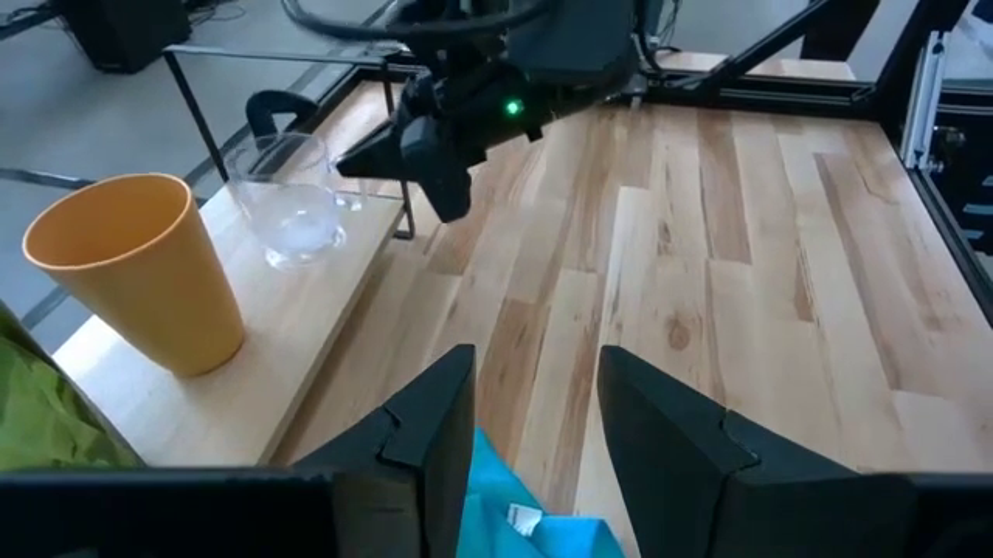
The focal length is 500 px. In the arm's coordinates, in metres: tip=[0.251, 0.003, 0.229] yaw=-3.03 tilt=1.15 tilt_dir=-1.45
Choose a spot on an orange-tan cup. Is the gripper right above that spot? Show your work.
Orange-tan cup: pixel (118, 241)
Spot straight below the gripper: below the image
Offset right in the image: about -0.257 m
Offset up in the image: about 0.182 m
Image right, in the arm's axes = (cos(yaw), sin(yaw)) = (cos(-3.03), sin(-3.03)) = (-0.994, -0.111)
Image up, in the arm's axes = (-sin(yaw), cos(yaw)) = (0.111, -0.994)
Move = offset right * image right + offset up * image up = -0.257 * (-0.994, -0.111) + 0.182 * (0.111, -0.994) = (0.276, -0.152) m
Goal = tip + move = (0.251, 0.003) + (0.276, -0.152) = (0.527, -0.149) m
Length of the move = sqrt(0.276^2 + (-0.152)^2) = 0.315 m
Lined up (within 0.02 m)? 0.315 >= 0.02, so no
